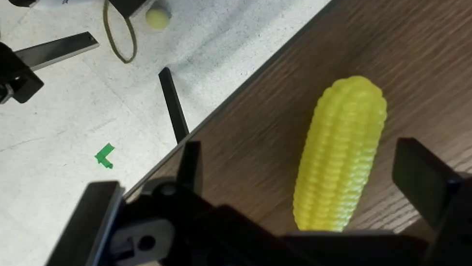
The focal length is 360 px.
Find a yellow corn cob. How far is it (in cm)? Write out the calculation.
Location: (350, 110)
Edge pixels: (304, 145), (371, 165)
Apparent size = √((371 − 304)² + (165 − 145)²) = 70 px
Real size ≈ 3.5 cm
Depth = focal length × real size / apparent size = 360 × 3.5 / 70 = 18.0 cm
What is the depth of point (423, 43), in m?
0.197
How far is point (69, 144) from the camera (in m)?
1.105
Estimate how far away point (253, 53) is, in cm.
97.1
